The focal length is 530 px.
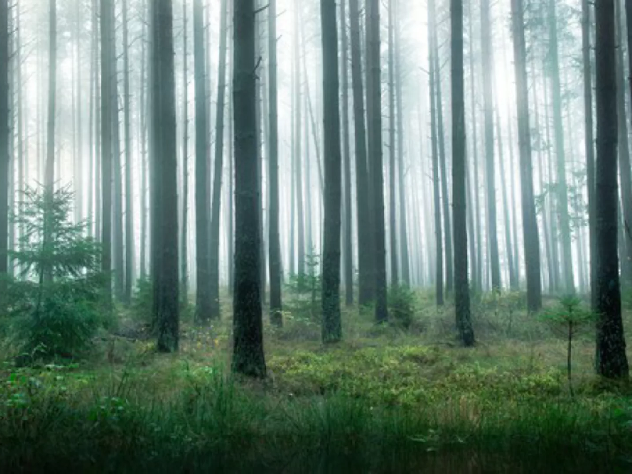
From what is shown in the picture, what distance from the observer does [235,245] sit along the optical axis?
7.71m

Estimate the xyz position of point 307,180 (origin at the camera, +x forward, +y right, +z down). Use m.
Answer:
(35.22, -0.57, -3.75)

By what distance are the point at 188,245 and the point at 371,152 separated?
4425cm

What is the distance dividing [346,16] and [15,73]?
18908 mm

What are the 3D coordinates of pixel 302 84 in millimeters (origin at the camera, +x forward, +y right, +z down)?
(31911, -834, -9097)

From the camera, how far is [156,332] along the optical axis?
11354mm

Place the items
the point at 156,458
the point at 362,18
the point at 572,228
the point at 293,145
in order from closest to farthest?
the point at 156,458 < the point at 362,18 < the point at 572,228 < the point at 293,145

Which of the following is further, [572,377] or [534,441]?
[572,377]

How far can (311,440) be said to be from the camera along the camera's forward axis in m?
5.29

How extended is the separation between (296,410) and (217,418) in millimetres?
836

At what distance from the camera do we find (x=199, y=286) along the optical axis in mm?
15348

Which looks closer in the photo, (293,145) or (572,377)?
(572,377)

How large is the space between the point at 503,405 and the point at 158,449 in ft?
12.4

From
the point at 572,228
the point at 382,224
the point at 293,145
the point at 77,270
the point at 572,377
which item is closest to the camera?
the point at 572,377

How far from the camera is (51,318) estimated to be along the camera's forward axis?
8433mm

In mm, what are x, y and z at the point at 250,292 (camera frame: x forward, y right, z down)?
(7553, -926, 794)

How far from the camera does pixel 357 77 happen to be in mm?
16789

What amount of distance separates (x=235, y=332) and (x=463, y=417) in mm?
3394

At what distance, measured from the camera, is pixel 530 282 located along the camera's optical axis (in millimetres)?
17371

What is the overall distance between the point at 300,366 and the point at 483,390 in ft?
9.46

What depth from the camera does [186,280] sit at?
20565 millimetres

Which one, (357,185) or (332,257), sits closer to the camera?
(332,257)

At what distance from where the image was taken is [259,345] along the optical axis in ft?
24.8
